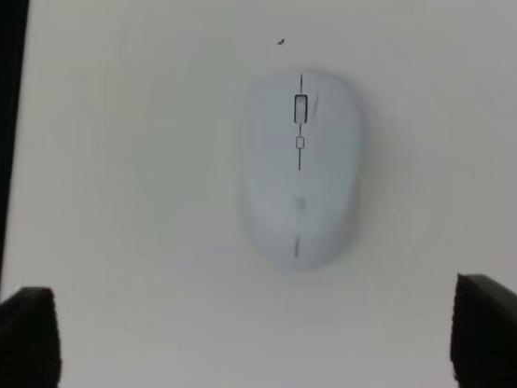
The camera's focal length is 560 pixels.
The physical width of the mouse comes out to 2.2 inches.
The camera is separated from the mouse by 10.8 inches.
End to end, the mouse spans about 4.0 inches.
